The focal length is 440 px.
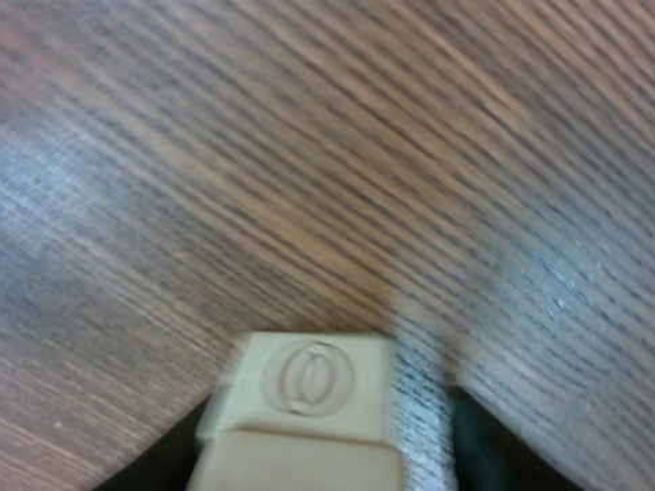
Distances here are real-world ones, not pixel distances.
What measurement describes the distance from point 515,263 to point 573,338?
0.023 m

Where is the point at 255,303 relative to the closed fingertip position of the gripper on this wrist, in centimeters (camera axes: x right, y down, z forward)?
(-1.8, -2.2, 0.0)

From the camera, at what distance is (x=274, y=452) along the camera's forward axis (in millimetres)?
70

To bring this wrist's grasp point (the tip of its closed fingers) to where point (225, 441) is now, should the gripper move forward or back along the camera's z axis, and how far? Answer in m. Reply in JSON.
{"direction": "back", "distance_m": 0.023}

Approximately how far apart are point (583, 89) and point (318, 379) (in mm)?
68

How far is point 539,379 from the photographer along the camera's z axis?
96 millimetres

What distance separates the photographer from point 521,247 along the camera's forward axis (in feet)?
0.274

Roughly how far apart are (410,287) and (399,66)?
0.042 meters

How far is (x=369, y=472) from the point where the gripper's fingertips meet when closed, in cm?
2.7

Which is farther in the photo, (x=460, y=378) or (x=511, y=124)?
(x=460, y=378)

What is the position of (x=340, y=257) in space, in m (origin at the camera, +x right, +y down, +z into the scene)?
(0.003, 0.002, 0.088)

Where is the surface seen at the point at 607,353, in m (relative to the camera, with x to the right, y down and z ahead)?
(0.060, 0.023, 0.091)

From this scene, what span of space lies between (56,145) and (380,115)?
0.200 feet

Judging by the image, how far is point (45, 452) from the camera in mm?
123

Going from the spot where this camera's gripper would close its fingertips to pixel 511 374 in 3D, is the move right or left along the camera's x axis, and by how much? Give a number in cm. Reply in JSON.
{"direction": "right", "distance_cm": 3.8}

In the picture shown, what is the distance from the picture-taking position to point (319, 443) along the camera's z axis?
0.071 meters

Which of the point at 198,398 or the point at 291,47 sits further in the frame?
the point at 198,398

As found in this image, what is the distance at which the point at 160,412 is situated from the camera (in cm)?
11.2

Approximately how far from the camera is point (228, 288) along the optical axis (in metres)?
0.094

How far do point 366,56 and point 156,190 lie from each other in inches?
1.83

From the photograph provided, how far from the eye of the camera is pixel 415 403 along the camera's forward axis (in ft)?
0.336

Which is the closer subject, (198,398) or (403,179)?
(403,179)

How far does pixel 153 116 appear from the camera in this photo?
8.0 centimetres

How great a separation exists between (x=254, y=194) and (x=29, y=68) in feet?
0.147

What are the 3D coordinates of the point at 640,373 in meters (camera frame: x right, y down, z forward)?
(0.068, 0.028, 0.092)
